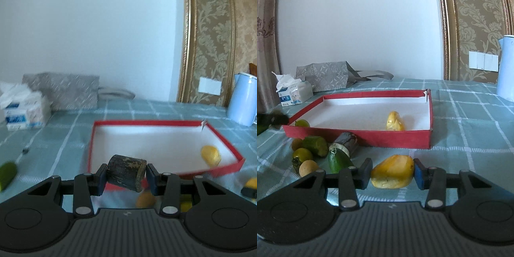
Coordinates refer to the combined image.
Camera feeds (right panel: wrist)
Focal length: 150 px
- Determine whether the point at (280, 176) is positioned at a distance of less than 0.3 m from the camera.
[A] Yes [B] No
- A
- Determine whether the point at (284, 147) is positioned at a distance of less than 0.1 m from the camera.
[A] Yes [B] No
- B
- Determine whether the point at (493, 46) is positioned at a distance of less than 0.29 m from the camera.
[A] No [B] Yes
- A
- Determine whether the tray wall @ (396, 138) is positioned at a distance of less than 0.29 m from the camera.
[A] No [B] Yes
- B
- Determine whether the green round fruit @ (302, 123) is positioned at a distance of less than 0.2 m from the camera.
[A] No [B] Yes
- A
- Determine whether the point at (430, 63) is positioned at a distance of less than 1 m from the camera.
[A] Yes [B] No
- A
